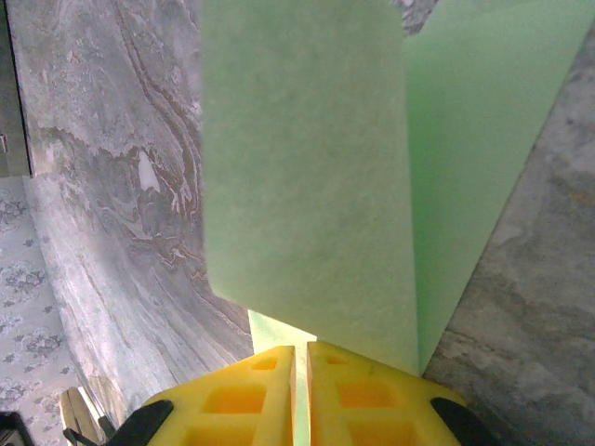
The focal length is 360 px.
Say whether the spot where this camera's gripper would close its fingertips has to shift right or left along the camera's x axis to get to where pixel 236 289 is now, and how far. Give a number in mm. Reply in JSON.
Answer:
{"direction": "left", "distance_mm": 18}

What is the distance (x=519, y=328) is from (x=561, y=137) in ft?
0.09

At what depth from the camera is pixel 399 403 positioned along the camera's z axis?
0.06m

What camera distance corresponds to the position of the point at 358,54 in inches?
2.41

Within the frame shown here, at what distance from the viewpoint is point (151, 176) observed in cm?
15.2

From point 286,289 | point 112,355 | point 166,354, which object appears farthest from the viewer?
point 112,355

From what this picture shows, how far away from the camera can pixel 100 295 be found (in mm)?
297

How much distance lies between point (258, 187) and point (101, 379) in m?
0.44

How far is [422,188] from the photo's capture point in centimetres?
6.2

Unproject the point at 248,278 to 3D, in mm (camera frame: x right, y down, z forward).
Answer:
(-13, 14, 94)

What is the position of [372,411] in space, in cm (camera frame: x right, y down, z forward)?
(1.2, 3.1, 6.0)

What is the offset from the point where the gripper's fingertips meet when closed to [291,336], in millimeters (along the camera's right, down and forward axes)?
(-3, -4, 6)

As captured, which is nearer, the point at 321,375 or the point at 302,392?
the point at 321,375

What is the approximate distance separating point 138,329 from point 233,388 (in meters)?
0.19

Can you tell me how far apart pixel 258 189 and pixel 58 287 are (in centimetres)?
55.6

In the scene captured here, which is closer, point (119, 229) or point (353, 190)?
point (353, 190)

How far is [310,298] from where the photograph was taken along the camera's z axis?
8.2cm

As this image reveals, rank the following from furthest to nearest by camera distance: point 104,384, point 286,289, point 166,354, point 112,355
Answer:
point 104,384 > point 112,355 > point 166,354 > point 286,289

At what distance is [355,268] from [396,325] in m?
0.01

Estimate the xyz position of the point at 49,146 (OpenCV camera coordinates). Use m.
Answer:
(-0.215, -0.067, 0.310)

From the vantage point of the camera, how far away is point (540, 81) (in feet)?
0.15

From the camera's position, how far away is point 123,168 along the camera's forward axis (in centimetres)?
17.7

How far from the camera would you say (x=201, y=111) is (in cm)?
10.9

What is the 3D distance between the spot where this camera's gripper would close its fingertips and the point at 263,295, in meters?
0.02

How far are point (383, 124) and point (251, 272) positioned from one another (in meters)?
0.05

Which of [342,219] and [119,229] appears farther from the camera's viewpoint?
[119,229]

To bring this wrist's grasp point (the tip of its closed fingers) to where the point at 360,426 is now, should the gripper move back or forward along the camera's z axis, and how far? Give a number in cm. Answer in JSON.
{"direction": "back", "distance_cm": 3.5}
